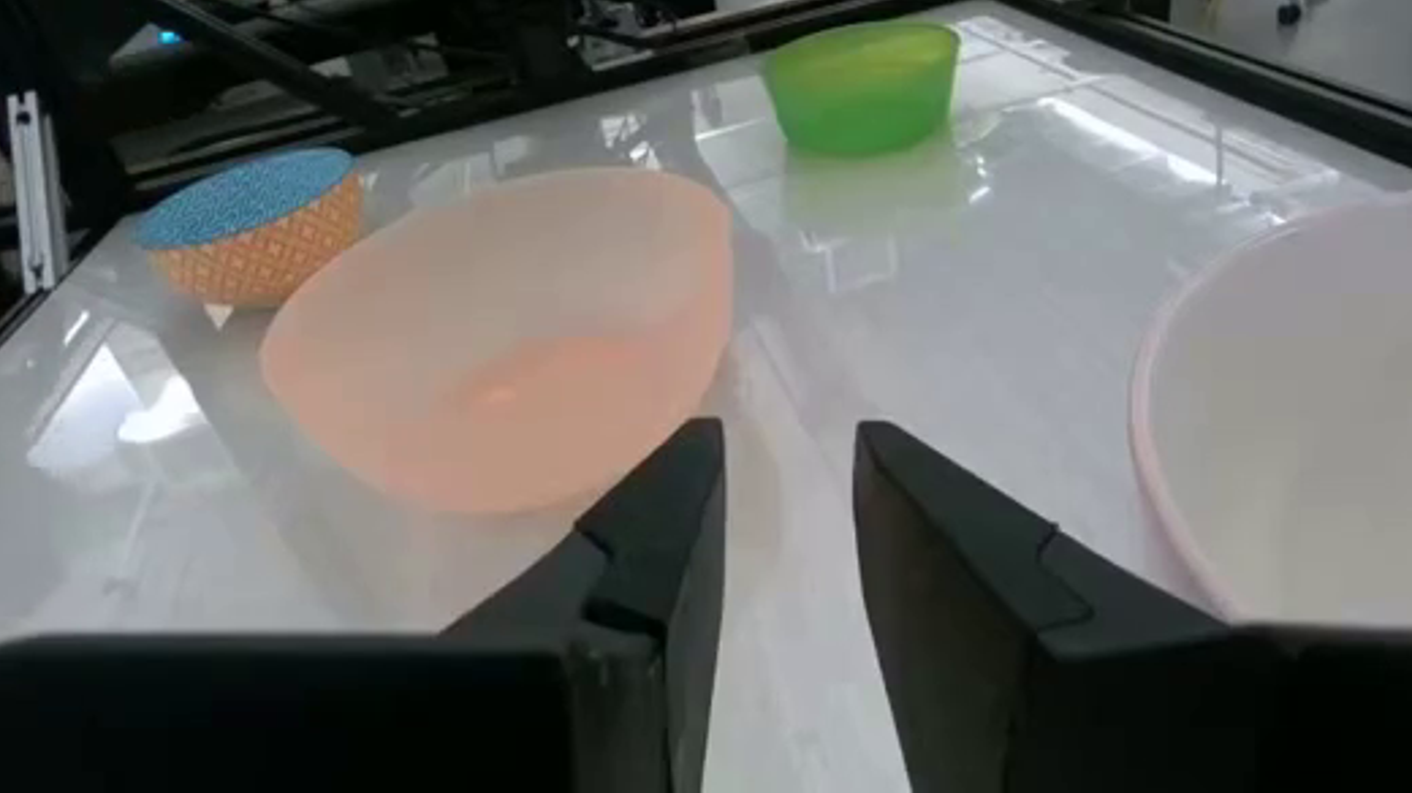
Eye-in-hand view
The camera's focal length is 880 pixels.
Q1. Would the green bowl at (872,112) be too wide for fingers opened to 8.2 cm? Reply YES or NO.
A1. YES

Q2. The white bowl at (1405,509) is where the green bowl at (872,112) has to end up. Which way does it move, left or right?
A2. right

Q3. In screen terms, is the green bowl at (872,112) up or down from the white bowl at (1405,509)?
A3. up

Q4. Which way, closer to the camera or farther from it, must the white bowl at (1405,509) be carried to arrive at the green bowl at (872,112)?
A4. farther

